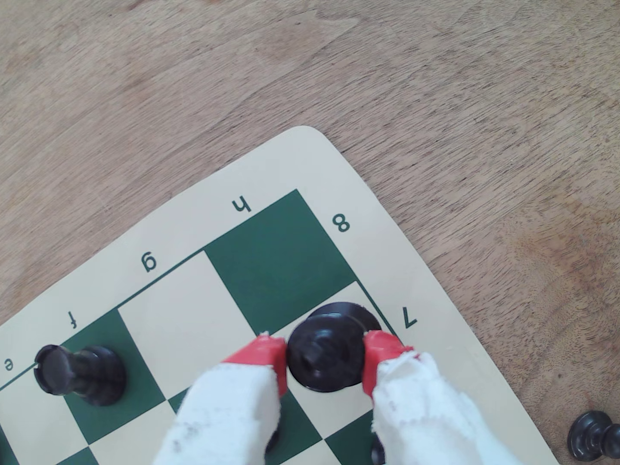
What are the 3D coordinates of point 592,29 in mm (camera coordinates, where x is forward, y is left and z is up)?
(196, -131, 96)

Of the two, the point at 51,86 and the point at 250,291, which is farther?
the point at 51,86

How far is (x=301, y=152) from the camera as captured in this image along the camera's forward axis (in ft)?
0.605

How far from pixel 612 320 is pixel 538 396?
40 millimetres

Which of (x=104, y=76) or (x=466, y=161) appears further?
(x=104, y=76)

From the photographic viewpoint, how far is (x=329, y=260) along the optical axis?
6.79 inches

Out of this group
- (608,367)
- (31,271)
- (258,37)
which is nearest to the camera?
(608,367)

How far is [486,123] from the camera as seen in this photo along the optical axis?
7.26 inches

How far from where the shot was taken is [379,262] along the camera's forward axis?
0.171 metres

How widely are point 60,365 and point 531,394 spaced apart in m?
0.149

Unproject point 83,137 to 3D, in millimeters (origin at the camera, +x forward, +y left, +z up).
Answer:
(195, 92, 39)

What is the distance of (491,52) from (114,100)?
15.5 centimetres

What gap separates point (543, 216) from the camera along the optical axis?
173 mm

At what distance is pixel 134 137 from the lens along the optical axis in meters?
0.193

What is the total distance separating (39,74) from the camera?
209 millimetres

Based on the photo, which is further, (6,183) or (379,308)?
(6,183)

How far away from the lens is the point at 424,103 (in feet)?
0.618

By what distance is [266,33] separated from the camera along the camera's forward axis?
0.664 ft

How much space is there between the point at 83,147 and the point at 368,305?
127mm

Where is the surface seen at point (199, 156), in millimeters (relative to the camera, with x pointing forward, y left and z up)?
(188, 40, 28)

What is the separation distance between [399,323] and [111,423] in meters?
0.104

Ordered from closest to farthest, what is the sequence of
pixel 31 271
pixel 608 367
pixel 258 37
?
pixel 608 367
pixel 31 271
pixel 258 37
